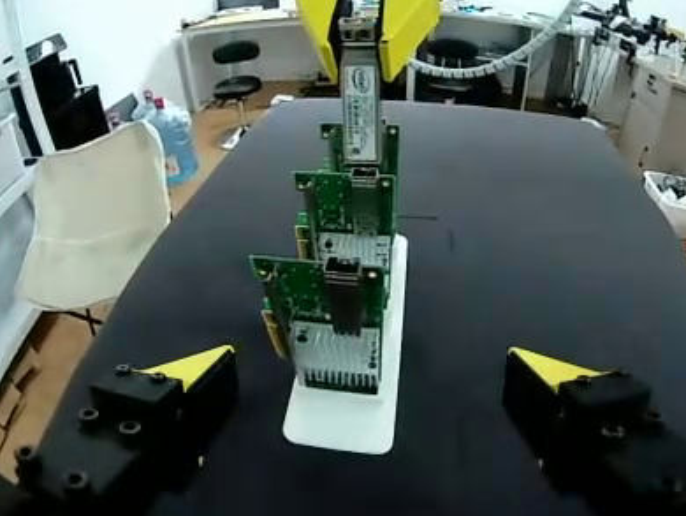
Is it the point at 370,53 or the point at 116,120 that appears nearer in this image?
the point at 370,53

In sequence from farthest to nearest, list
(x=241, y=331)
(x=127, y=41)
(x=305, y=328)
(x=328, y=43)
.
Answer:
1. (x=127, y=41)
2. (x=241, y=331)
3. (x=305, y=328)
4. (x=328, y=43)

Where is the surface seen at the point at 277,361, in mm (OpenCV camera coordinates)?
(-56, 88, 302)

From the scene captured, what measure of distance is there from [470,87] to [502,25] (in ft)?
2.09

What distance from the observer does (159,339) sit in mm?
319

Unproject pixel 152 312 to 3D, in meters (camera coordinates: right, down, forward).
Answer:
(-0.195, 0.060, 0.341)

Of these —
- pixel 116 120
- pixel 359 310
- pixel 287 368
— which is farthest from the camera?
pixel 116 120

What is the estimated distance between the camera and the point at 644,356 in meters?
0.26

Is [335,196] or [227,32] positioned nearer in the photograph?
[335,196]

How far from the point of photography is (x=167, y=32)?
2.15m

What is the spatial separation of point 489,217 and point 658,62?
1945 millimetres

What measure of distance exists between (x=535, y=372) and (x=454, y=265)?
29.3 cm

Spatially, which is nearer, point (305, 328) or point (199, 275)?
point (305, 328)

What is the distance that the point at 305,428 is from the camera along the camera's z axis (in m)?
0.26

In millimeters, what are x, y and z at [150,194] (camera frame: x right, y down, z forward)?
(-620, -186, 1059)

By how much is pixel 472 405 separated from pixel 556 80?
9.703ft

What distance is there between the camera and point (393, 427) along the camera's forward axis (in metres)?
0.25

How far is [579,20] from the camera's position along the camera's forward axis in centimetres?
173.3

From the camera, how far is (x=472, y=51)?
1.90m

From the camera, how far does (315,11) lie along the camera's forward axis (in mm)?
112

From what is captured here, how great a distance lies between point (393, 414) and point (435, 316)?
10.4cm

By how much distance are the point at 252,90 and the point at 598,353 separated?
7.102ft

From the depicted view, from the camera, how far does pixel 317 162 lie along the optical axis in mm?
533
